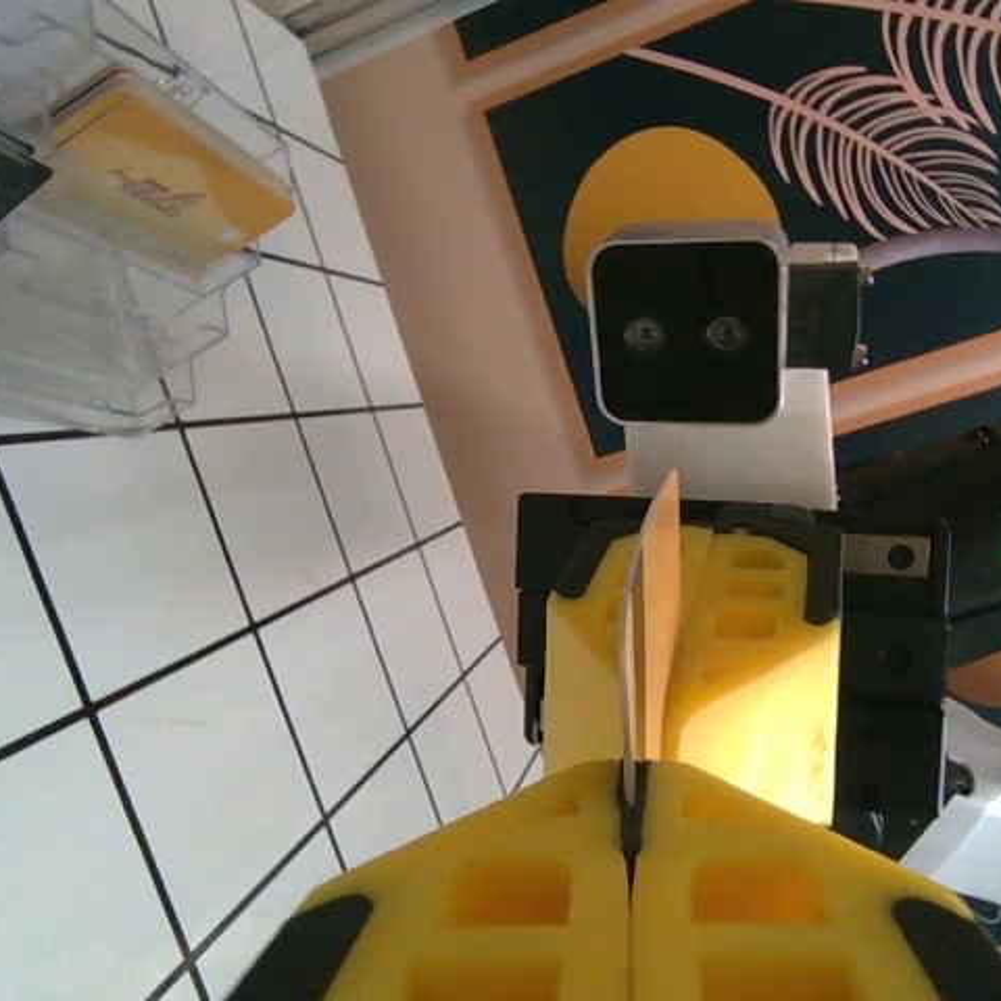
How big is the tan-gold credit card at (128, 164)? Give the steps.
Actual size ≈ 8.6 cm
Edges: (55, 116), (248, 245)
Apparent size = √((248 - 55)² + (245 - 116)²) = 232 px
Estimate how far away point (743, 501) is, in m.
0.196
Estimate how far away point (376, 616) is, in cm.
50.1
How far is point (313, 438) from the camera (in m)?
0.490
